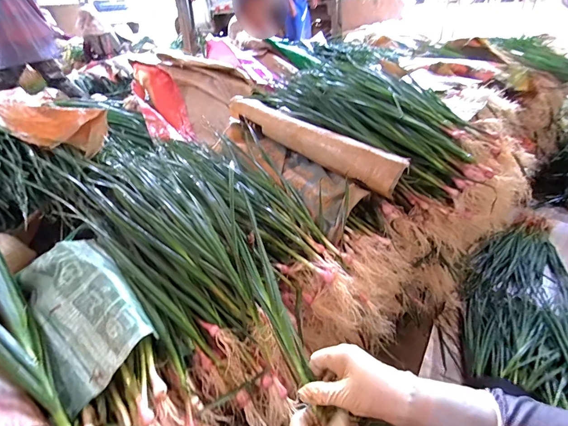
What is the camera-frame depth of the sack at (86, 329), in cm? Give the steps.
Edge pixels: (35, 259), (109, 382)
True size parallel to the image plane ~ 20.4 cm
Size in pixels = sqrt((109 - 35)**2 + (382 - 259)**2) = 144 px
Focal length ~ 310 px
Depth = focal length * true size / size in pixels = 310 * 20.4 / 144 = 43.9 cm
